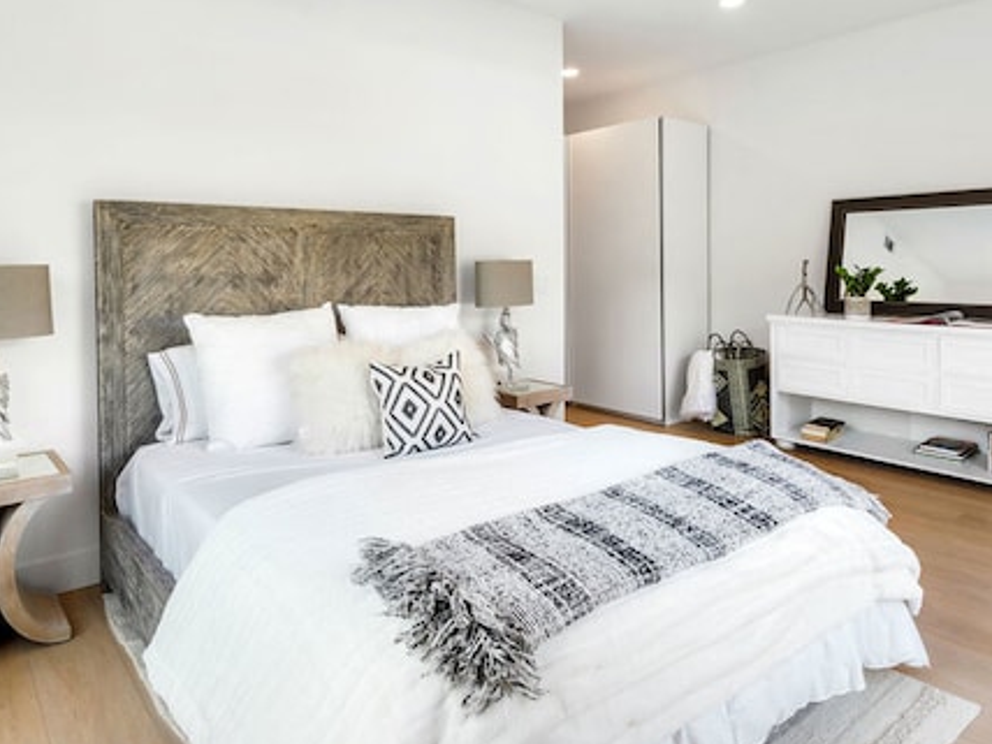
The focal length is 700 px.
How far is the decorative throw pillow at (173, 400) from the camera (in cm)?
266.2
